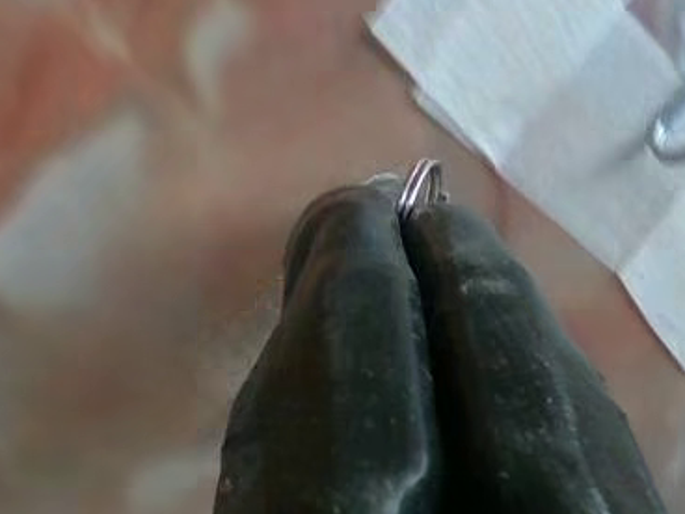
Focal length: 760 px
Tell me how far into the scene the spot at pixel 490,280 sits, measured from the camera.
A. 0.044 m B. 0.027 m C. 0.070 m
C. 0.070 m
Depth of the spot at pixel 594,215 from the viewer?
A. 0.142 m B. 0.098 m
A. 0.142 m
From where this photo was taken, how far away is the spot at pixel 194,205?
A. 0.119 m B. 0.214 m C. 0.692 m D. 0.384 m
A. 0.119 m
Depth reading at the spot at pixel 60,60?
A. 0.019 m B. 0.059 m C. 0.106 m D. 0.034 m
C. 0.106 m
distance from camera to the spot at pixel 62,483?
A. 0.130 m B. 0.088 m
A. 0.130 m
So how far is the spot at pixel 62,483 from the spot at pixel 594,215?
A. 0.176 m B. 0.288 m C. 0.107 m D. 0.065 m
C. 0.107 m
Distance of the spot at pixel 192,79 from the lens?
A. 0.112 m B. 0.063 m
A. 0.112 m
